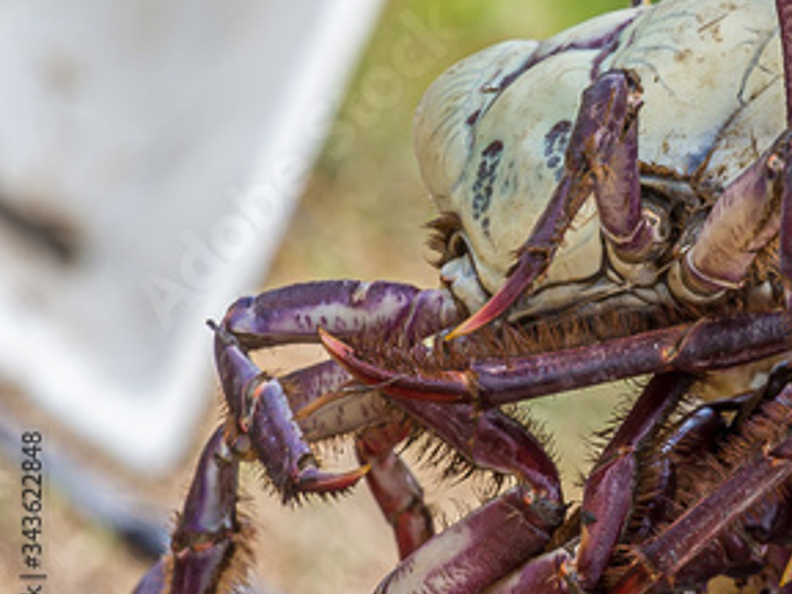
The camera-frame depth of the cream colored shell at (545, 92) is 40.6 cm.
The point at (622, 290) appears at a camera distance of 39.2 cm.
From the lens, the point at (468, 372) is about 36.9 cm away.
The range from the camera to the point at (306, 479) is 36.8 cm.
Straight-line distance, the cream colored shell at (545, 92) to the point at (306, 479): 8.2 cm.
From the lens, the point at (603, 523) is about 36.4 cm away.
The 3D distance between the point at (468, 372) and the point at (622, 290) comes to 3.5 cm.
